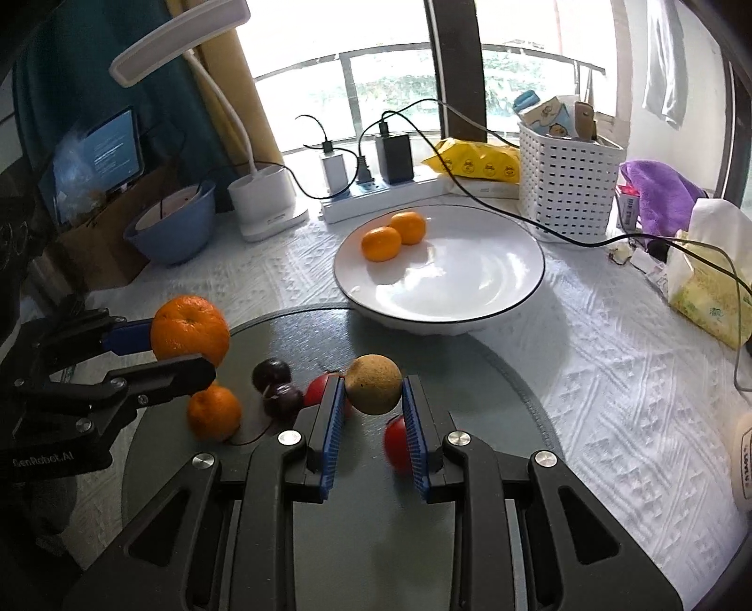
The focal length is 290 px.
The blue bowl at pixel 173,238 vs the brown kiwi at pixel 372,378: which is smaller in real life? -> the brown kiwi
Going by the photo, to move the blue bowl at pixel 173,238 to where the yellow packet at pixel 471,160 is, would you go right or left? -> right
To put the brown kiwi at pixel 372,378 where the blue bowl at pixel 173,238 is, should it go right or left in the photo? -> left
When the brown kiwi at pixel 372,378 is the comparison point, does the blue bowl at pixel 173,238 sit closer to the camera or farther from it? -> farther
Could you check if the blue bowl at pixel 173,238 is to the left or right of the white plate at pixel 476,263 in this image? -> left
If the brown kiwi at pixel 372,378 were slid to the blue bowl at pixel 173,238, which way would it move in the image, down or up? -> up
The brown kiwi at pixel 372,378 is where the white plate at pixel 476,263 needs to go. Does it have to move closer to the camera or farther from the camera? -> closer
